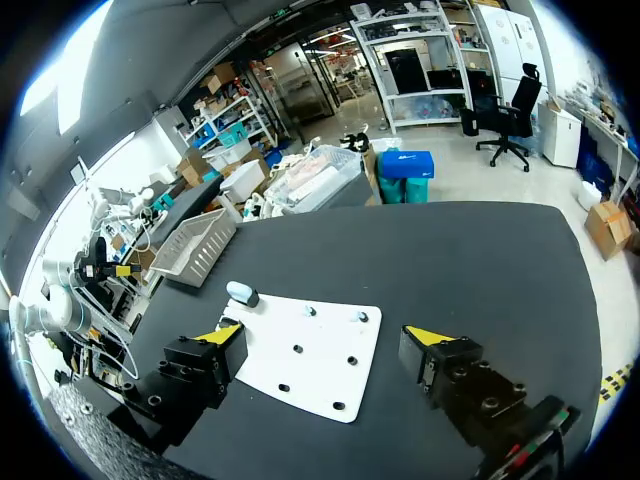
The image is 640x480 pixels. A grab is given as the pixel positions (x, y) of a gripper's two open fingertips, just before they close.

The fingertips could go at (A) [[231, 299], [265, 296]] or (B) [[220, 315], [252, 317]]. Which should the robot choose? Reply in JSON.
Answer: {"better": "A", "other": "misses"}

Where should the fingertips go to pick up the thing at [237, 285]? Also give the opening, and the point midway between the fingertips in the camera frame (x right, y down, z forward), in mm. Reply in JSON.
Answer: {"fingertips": [[240, 309], [252, 287]], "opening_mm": 48, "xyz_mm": [-140, 85, 357]}

